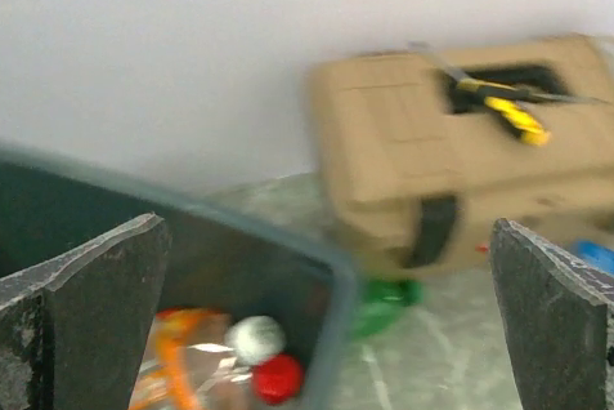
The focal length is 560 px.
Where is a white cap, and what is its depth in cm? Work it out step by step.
Position in the image: (254, 335)
Edge pixels: (234, 350), (279, 327)
Apparent span = sqrt((279 - 234)^2 + (350 - 327)^2) = 51 px
Real span ≈ 3.8 cm
Depth = focal length * real span / apparent span = 560 * 3.8 / 51 = 41.7 cm
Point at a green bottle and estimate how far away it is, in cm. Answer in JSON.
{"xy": [390, 297], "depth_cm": 65.9}
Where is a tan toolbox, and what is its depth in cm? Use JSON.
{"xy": [429, 172], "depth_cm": 56.1}
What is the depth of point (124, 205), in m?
0.374
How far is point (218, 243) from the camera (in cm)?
37.0
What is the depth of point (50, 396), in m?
0.090
